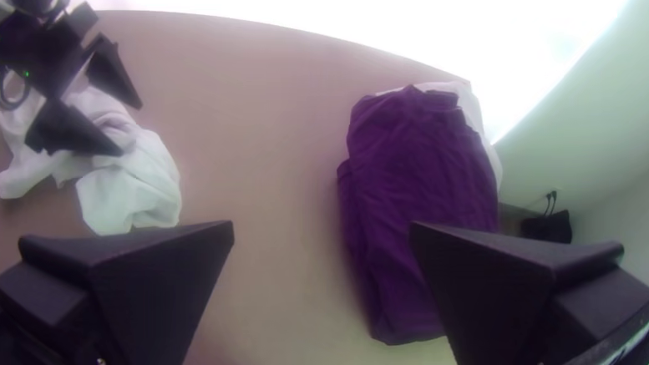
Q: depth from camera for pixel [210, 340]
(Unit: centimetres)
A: 30.8 centimetres
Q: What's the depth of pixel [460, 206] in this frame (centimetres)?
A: 30.8 centimetres
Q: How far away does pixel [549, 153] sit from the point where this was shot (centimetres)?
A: 83.9 centimetres
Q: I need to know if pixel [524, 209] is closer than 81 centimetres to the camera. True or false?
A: false
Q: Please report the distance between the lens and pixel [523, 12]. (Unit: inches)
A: 18.0 inches
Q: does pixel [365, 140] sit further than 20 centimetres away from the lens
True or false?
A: true
